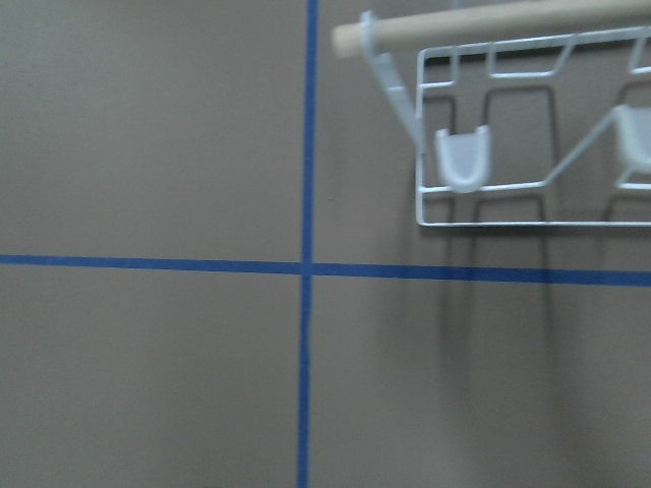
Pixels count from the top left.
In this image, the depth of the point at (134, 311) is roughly 44.3 centimeters.
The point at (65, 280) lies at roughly 47.3 centimeters from the camera.
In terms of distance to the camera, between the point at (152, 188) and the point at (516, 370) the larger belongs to the point at (152, 188).
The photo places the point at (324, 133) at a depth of 38.5 centimeters.
